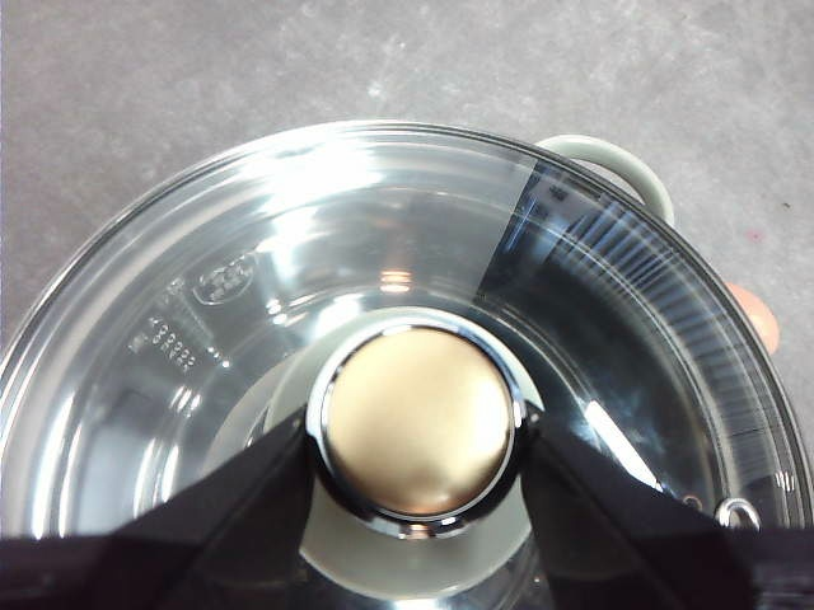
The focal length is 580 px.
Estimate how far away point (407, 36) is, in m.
0.42
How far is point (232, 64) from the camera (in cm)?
39.8
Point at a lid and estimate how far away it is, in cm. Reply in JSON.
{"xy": [196, 323], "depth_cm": 21.3}
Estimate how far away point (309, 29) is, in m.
0.42
